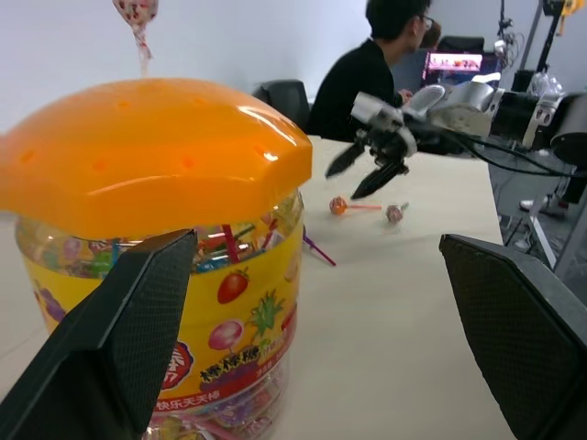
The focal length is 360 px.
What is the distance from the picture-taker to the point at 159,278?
0.074 metres

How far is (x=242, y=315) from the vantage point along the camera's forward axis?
153 mm

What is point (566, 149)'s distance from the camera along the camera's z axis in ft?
1.267

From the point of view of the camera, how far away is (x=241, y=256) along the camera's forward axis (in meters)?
0.140

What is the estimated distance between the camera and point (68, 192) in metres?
0.108

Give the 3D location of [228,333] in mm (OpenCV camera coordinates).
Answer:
(-26, 47, 154)

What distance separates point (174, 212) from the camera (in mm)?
118

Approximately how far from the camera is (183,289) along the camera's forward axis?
0.298 ft

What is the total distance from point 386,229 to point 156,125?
425 mm

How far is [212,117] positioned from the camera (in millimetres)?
139

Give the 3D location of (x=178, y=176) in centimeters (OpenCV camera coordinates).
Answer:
(-3.5, -1.5, 11.4)

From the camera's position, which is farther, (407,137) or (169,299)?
(407,137)

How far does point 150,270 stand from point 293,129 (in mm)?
113

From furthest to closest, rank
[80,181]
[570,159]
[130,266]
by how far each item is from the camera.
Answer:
[570,159]
[80,181]
[130,266]

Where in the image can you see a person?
[367, 72]

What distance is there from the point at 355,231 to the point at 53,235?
1.344 feet

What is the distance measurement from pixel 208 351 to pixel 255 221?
0.060 meters

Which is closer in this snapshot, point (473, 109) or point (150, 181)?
point (150, 181)
